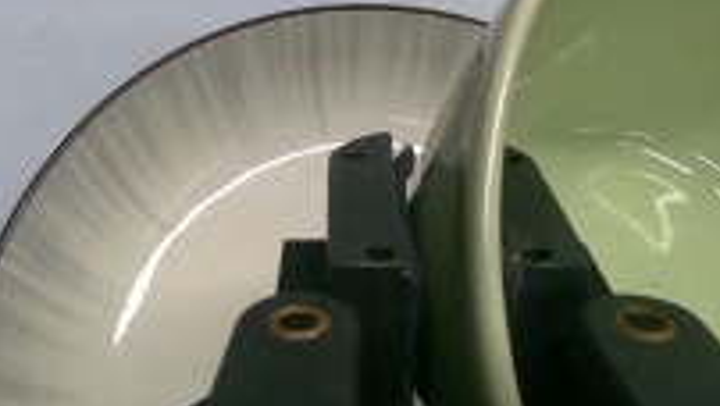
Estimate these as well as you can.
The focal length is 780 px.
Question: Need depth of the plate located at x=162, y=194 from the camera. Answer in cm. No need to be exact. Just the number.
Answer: 17

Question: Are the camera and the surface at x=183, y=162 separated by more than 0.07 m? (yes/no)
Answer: yes

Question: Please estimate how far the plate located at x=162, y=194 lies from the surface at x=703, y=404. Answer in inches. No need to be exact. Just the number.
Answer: 5

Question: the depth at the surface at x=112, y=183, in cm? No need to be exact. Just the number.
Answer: 16

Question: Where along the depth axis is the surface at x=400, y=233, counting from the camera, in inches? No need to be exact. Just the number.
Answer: 3

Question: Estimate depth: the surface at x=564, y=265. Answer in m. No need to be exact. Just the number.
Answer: 0.08

